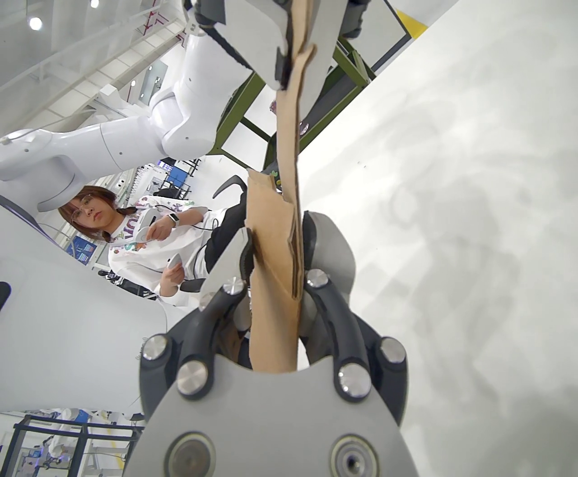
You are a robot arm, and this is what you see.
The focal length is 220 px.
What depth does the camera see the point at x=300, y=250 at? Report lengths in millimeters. Roughly 95 millimeters.
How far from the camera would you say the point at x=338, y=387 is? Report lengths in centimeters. The point at x=338, y=387 sits about 5.5 centimeters away.
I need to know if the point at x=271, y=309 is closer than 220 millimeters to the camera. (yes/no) yes
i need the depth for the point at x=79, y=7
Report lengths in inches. Depth: 133.5 inches.
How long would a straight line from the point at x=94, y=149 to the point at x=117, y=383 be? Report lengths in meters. It's about 0.409 meters.
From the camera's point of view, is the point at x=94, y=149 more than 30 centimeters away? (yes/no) yes
